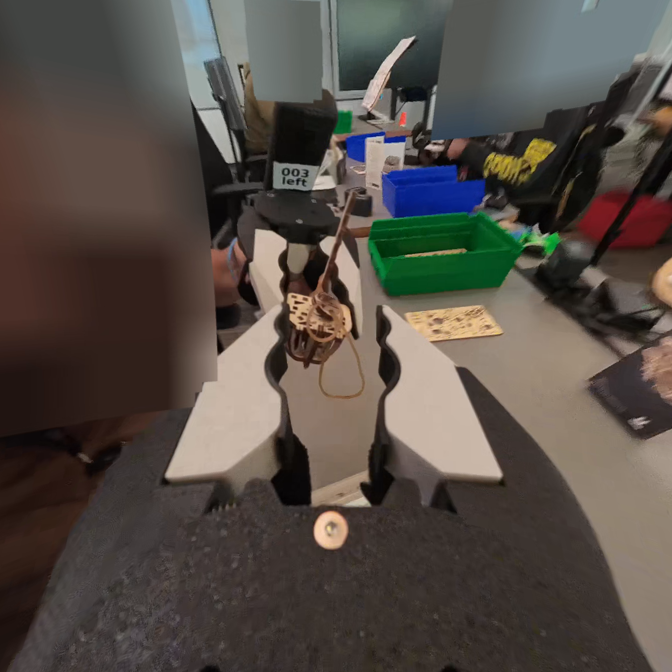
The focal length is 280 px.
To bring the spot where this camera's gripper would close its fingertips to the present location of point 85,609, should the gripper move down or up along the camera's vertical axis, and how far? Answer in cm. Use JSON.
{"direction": "down", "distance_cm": 5.8}

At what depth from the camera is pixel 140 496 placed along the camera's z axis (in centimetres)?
5.8

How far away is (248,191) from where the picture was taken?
106.8 centimetres

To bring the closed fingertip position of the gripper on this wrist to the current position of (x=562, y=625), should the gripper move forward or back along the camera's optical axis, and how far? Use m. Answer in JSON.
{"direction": "back", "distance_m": 0.113}

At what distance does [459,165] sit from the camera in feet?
3.604

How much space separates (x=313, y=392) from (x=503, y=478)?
0.410 m

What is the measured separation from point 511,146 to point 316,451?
1.267m

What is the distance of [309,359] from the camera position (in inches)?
7.48

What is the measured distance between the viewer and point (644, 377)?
37.6 centimetres

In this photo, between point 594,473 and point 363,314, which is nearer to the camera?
point 594,473

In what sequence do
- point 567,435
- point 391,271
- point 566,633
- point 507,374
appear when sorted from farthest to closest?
point 391,271 > point 507,374 > point 567,435 > point 566,633

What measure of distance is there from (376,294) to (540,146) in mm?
904

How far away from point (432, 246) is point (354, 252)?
2.015 feet

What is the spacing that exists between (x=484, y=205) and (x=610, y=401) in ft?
2.577

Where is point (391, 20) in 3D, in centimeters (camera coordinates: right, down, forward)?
(55.1, -313.3, 280.3)

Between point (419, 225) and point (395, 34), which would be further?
point (395, 34)

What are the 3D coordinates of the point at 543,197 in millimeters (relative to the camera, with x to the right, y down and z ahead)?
(863, -577, 1171)

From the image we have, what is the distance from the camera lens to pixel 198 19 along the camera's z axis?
366.4 centimetres

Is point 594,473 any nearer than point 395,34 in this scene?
Yes

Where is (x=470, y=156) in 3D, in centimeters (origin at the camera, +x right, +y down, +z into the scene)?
(50.5, -67.4, 106.1)

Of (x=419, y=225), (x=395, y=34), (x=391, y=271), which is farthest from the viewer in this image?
(x=395, y=34)

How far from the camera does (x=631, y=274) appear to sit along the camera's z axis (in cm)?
180.4

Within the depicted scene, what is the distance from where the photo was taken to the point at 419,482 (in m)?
0.065

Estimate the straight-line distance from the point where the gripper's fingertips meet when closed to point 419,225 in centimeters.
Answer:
68.5

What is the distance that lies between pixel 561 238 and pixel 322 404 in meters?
2.699

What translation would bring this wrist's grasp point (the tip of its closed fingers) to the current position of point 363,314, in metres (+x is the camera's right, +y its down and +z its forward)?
(0.060, -0.030, 0.450)

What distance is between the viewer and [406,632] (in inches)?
1.54
